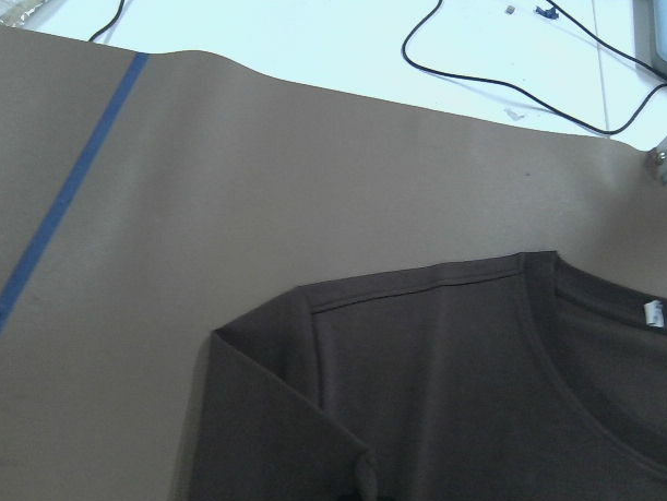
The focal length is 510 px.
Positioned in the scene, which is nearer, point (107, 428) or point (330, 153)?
point (107, 428)

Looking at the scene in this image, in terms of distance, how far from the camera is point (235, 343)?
0.267 m

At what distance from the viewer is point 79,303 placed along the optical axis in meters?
0.269

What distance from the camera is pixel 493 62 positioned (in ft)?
1.788

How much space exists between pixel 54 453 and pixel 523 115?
18.98 inches

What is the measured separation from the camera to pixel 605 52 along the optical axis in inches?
22.44

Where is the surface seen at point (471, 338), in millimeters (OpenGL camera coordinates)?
(77, -49, -283)

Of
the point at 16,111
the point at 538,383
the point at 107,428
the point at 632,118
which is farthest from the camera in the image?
the point at 632,118

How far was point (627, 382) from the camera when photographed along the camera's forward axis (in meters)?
0.279

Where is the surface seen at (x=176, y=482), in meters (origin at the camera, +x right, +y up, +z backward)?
(-0.073, -0.108, -0.234)

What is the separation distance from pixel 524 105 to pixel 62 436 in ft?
1.599

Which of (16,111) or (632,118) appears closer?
(16,111)

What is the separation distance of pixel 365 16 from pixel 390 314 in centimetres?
40.4

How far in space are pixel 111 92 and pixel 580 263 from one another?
32.3 cm

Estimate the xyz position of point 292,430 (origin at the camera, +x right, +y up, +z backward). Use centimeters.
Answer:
(-1.7, -7.3, -20.5)

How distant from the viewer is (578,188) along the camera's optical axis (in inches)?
13.43

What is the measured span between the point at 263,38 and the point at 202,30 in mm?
63

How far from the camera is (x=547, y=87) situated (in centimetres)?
53.5

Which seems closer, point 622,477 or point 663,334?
point 622,477

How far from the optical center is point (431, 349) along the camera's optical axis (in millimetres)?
277

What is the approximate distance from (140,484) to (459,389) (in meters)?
0.163

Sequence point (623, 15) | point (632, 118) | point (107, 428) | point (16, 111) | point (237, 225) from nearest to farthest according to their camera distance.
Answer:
point (107, 428)
point (237, 225)
point (16, 111)
point (632, 118)
point (623, 15)

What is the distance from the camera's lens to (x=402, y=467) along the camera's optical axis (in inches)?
9.72
